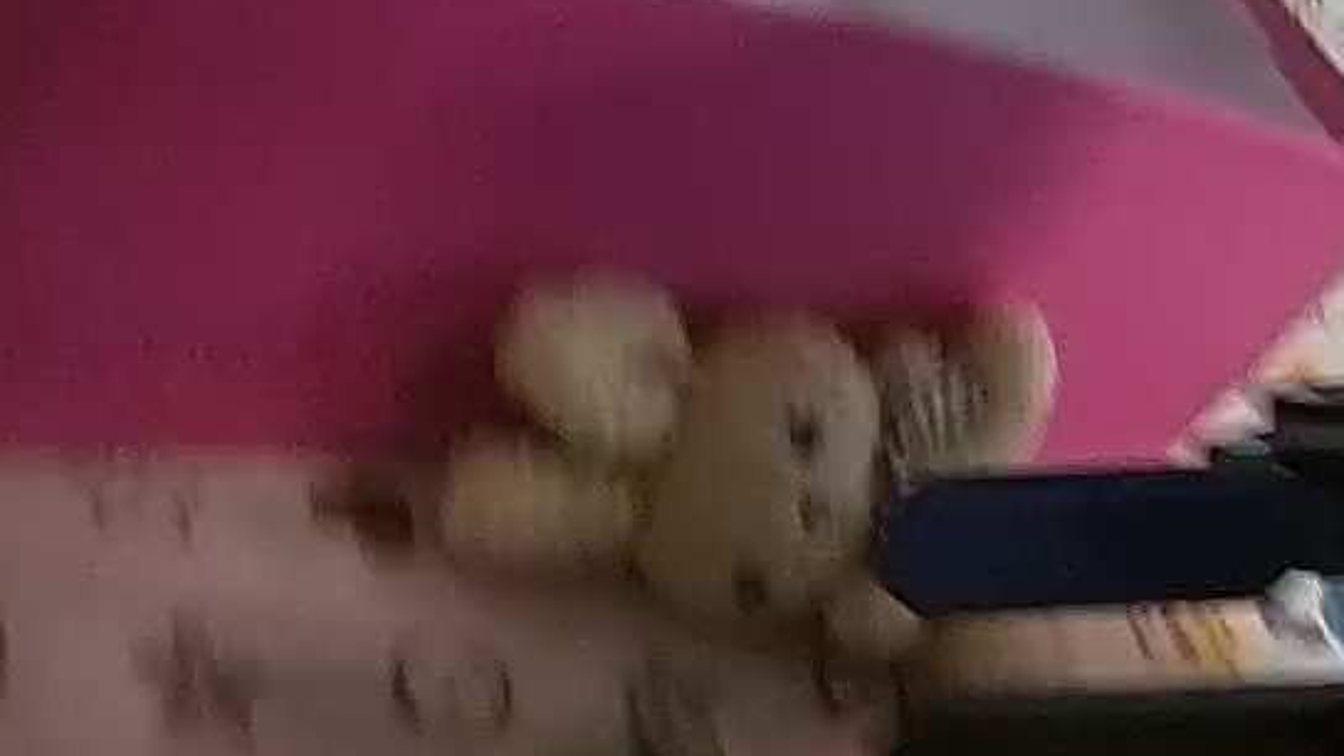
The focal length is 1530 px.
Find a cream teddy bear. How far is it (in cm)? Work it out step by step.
Location: (735, 463)
Edge pixels: (732, 627), (754, 319)
Apparent size = sqrt((754 - 732)**2 + (627 - 319)**2) = 309 px
Physical size ~ 5.1 cm
Distance from the camera = focal length * physical size / apparent size = 1530 * 5.1 / 309 = 25.3 cm
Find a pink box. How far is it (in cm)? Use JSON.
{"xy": [310, 28], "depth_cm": 18.4}
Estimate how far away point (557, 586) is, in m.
0.261
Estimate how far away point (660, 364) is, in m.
0.238
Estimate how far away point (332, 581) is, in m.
0.245
